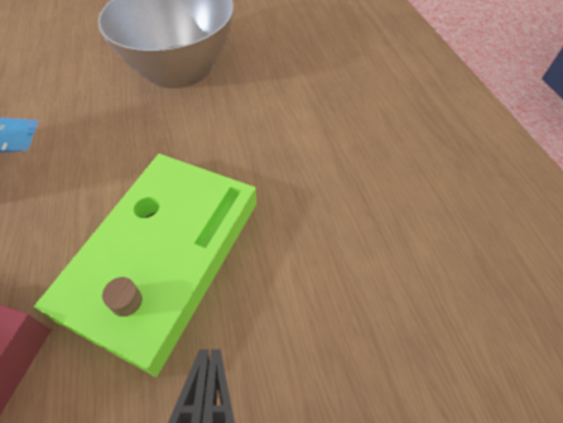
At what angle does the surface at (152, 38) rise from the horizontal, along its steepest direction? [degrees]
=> approximately 58°
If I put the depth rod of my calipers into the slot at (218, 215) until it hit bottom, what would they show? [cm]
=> approximately 1.2 centimeters
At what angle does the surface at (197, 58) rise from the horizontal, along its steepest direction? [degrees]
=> approximately 69°
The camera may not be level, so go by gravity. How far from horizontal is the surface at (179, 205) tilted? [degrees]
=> approximately 0°
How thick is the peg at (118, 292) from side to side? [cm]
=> approximately 2.3 centimeters
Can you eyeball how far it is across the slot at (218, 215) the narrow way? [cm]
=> approximately 1.1 centimeters
